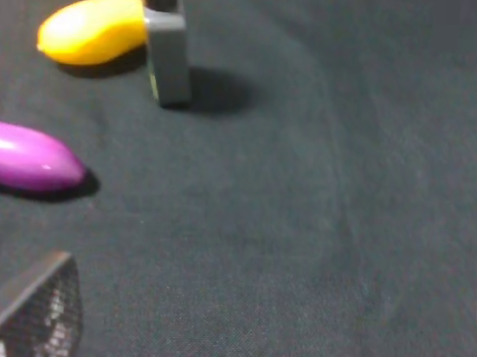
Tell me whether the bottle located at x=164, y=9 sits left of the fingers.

yes

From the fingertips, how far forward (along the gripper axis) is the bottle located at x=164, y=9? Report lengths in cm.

~36.2 cm

